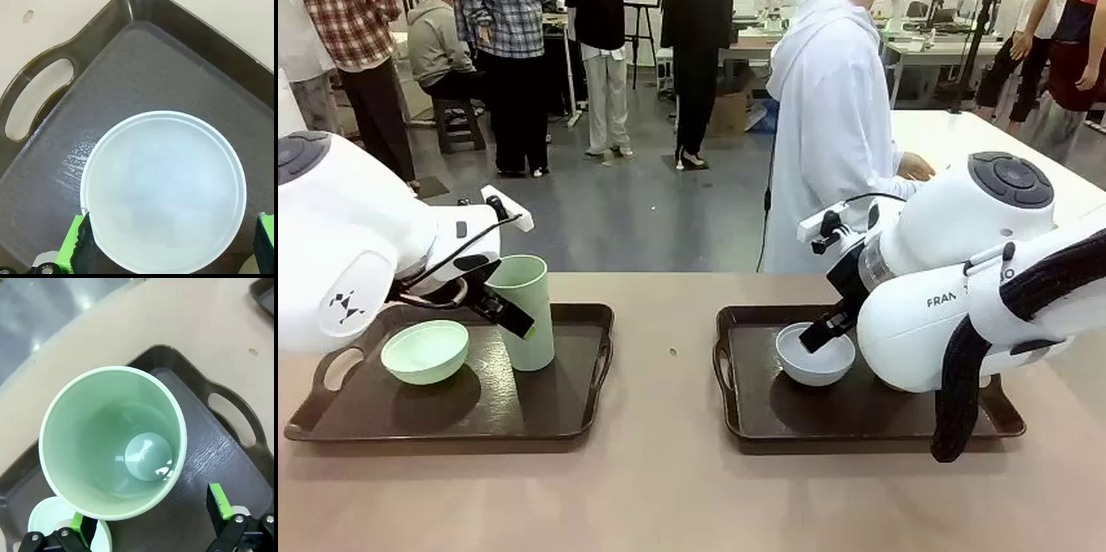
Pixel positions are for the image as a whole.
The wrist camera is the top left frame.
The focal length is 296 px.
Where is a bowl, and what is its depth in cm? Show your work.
Position in the image: (163, 192)
Edges: (80, 194), (246, 194)
Size in the image = 246 - 80 = 166 px
Real size ≈ 11.4 cm
Distance from the camera = focal length * real size / size in the image = 296 * 11.4 / 166 = 20.3 cm
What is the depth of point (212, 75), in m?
0.270
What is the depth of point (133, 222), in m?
0.210
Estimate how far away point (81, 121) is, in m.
0.248
